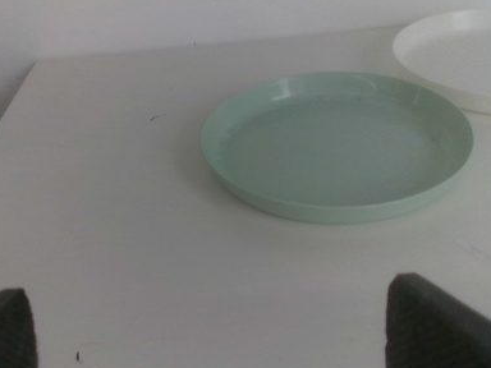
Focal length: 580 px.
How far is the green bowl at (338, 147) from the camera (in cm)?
40.3
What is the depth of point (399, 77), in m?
0.526
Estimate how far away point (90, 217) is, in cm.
40.1
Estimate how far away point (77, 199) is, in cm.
42.2
